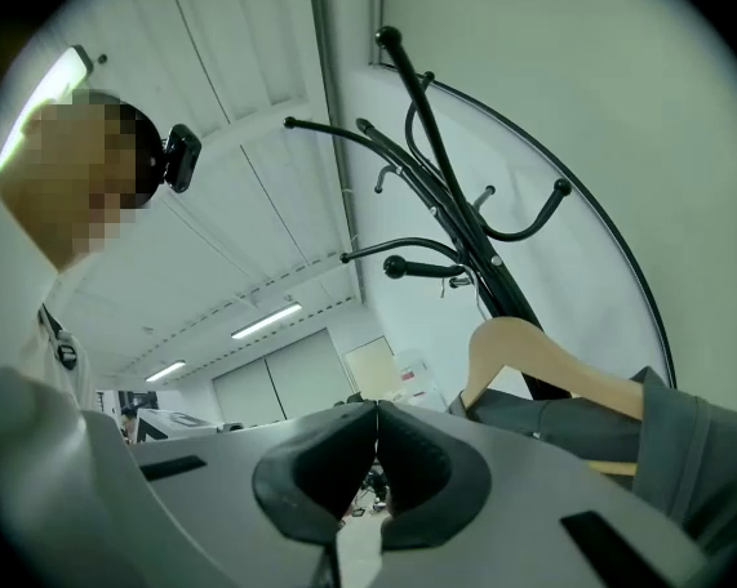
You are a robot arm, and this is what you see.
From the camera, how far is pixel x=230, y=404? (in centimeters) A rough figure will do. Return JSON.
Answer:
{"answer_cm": 380}
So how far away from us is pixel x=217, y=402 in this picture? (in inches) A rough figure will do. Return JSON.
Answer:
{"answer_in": 148}
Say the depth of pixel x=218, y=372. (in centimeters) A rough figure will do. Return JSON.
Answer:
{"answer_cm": 388}
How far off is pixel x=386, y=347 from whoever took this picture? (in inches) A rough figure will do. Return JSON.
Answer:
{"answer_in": 149}
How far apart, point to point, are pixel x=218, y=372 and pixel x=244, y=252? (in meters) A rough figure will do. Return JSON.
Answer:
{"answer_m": 3.81}
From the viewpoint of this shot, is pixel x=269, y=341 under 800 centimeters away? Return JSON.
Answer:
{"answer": true}
